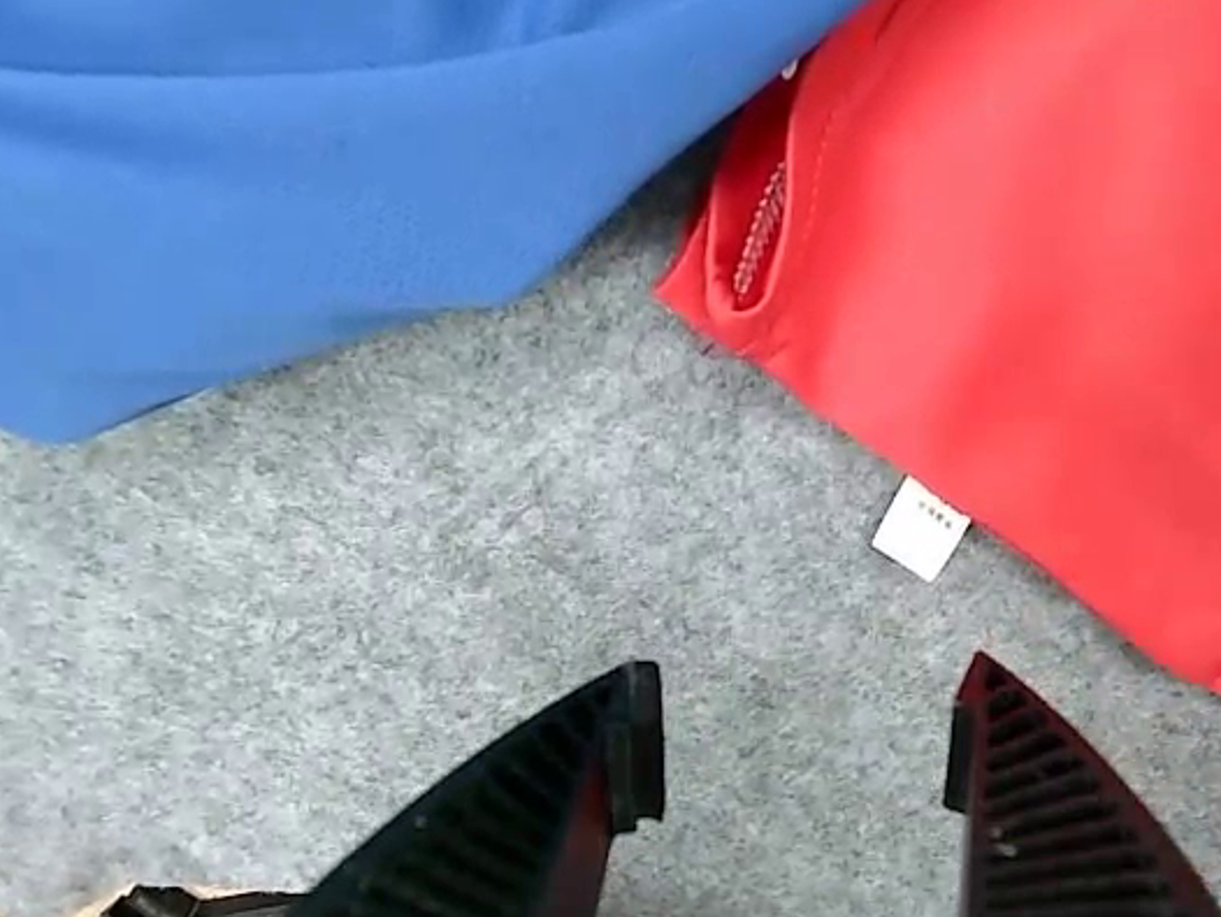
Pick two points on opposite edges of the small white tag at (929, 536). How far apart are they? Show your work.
Real size ≈ 1.6 cm
Endpoints: (889, 511), (952, 551)
Apparent size = sqrt((952 - 889)^2 + (551 - 511)^2) = 75 px
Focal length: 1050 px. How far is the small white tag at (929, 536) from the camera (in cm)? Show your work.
Depth = focal length * real size / apparent size = 1050 * 1.6 / 75 = 22.4 cm
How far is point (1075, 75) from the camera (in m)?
0.168
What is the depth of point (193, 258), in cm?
14.4
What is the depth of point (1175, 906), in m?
0.087
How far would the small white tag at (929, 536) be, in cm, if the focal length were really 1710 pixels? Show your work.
Depth = focal length * real size / apparent size = 1710 * 1.6 / 75 = 36.5 cm
